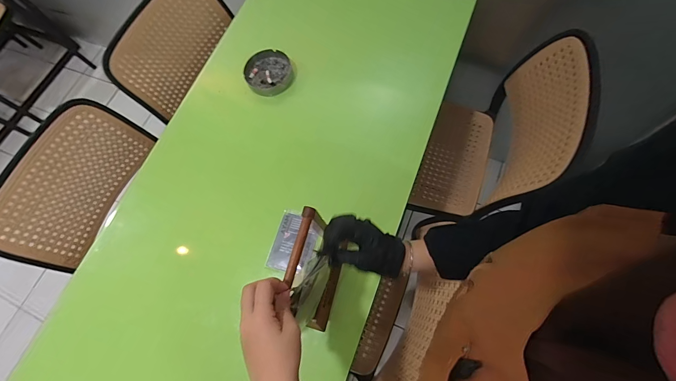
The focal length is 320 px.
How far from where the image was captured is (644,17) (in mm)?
758

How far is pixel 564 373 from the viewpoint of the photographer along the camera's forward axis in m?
0.19

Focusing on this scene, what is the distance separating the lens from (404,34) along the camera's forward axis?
1038 millimetres

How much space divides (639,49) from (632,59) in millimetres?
25

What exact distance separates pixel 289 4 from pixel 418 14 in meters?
0.39

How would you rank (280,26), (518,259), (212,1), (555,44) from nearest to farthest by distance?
(518,259)
(555,44)
(212,1)
(280,26)

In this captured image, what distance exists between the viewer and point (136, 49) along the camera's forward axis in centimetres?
87.4

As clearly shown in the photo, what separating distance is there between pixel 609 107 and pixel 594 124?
2.25 inches

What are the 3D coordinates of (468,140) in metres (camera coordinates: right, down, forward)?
(0.431, -0.166, 1.057)

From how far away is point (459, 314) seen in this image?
1.048 ft

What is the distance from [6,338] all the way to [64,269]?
1.01 metres

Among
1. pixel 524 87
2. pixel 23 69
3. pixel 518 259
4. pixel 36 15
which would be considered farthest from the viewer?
pixel 23 69

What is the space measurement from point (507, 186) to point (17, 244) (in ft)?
3.77

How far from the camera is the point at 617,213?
0.804 ft

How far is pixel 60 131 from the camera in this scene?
79.5cm

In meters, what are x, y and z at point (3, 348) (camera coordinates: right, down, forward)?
(-1.439, 0.676, 1.381)

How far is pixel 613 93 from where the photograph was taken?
35.07 inches

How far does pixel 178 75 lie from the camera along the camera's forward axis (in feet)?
3.26

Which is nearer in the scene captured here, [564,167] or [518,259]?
[518,259]

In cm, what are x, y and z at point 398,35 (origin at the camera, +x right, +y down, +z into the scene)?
(19.6, -50.2, 104.3)

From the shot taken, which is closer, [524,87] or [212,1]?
[524,87]

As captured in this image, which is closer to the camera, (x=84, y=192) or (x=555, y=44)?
(x=555, y=44)

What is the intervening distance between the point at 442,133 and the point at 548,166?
43.3cm
